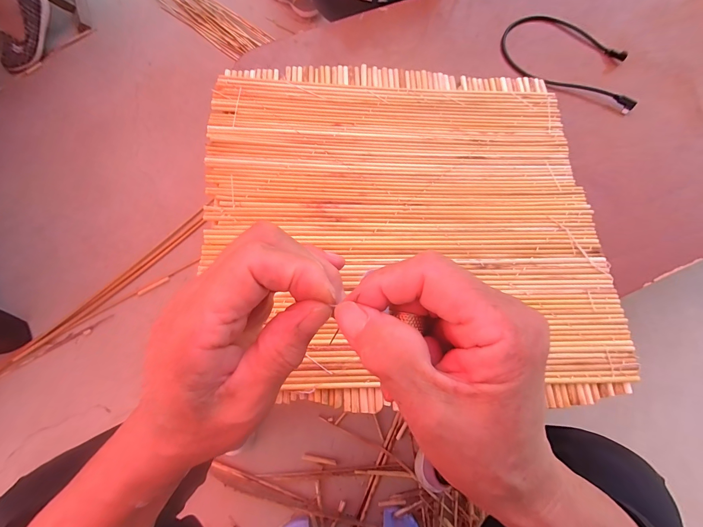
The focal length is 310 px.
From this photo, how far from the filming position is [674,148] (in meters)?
0.48

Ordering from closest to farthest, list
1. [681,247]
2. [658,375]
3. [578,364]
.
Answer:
[578,364] → [681,247] → [658,375]

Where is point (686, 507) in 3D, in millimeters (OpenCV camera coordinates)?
(748, 545, 694)

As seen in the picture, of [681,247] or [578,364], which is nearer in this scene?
[578,364]

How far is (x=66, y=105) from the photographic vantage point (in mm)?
883

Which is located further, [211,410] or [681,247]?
[681,247]

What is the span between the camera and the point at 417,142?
17.49 inches

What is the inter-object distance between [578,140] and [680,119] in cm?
16.6

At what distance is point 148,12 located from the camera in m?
1.01

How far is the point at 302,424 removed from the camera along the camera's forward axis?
695 mm

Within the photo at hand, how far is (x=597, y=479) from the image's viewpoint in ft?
0.91

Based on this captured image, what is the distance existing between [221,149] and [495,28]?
0.50 m

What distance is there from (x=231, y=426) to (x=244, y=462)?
665mm

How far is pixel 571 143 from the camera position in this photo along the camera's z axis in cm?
49.6

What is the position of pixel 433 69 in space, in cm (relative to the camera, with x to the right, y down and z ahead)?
(13.0, -30.7, 49.4)

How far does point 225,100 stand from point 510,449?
1.636ft

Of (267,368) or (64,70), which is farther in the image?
(64,70)

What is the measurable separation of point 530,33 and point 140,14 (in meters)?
1.17

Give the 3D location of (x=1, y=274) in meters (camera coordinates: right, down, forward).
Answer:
(-0.820, 0.027, 0.729)

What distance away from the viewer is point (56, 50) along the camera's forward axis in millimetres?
952

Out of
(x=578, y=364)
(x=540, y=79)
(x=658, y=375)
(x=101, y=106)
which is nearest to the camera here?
(x=578, y=364)

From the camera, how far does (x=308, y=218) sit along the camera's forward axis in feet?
1.31

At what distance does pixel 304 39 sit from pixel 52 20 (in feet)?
3.19
